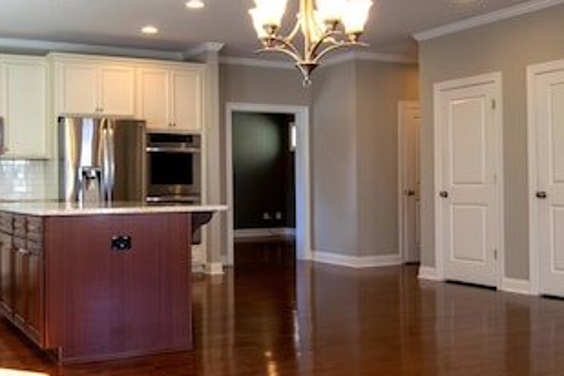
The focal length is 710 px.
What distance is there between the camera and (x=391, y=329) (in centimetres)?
502

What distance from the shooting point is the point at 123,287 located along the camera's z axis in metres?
4.14

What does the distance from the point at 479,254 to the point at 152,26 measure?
389cm

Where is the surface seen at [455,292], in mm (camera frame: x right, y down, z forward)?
(1562, 952, 6630)

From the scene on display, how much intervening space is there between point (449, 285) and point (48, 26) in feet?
15.3

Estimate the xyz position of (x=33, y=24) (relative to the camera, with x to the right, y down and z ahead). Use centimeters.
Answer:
(-241, -159, 672)

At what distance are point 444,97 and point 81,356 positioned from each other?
4774 millimetres

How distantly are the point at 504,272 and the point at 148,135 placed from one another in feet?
12.6

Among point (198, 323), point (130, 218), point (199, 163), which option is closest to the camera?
point (130, 218)

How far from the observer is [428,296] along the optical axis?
21.2 feet

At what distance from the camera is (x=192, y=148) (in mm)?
7834

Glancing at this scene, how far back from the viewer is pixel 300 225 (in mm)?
9369

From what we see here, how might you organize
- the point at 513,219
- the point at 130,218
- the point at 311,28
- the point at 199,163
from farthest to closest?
the point at 199,163
the point at 513,219
the point at 130,218
the point at 311,28

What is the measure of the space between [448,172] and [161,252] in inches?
158

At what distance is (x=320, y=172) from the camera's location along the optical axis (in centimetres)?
921

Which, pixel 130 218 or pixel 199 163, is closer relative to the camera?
pixel 130 218

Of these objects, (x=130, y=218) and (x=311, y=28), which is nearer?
(x=311, y=28)

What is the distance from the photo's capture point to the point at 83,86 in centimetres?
725

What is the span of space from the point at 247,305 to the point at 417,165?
13.0ft

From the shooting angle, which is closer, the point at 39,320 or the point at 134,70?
the point at 39,320

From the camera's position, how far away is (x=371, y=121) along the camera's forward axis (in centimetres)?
872

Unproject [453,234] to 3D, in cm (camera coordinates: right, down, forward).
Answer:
(171, 47, 734)

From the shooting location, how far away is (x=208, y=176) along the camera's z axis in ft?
26.3
